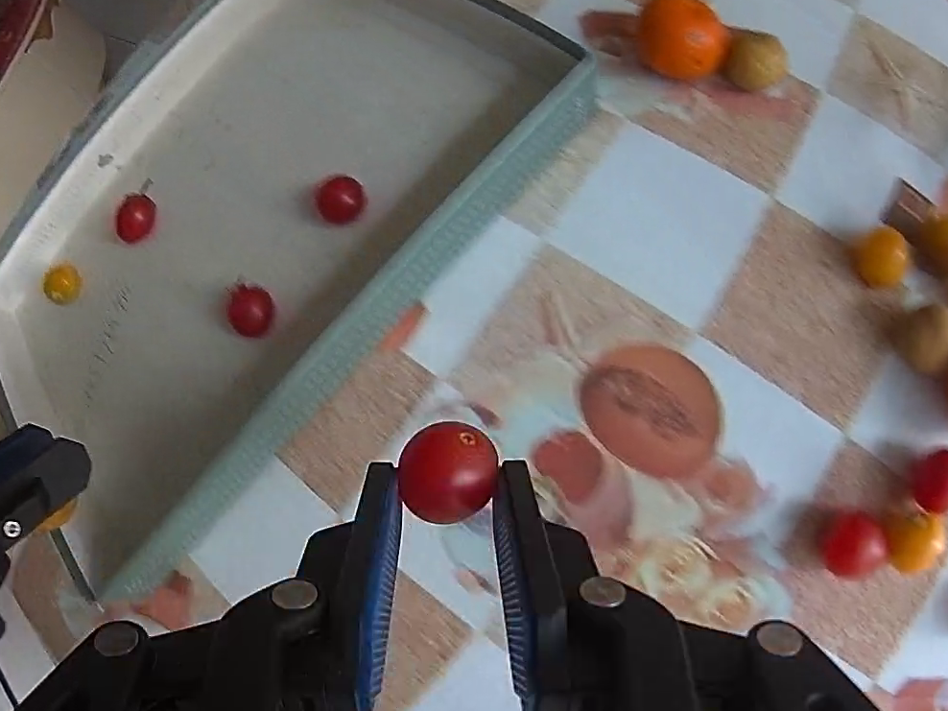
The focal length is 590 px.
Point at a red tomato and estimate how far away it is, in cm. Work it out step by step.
Pixel: (449, 464)
Endpoints: (448, 421), (448, 523)
Size in the image = 523 - 421 = 102 px
Physical size: about 2.1 cm
Depth = focal length * physical size / size in the image = 590 * 2.1 / 102 = 12.1 cm
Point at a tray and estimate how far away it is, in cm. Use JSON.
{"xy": [338, 57], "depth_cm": 26.7}
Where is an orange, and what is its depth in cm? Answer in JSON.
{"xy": [684, 39], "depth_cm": 19.2}
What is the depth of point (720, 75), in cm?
21.2
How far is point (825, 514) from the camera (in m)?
0.160
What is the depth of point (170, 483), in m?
0.229
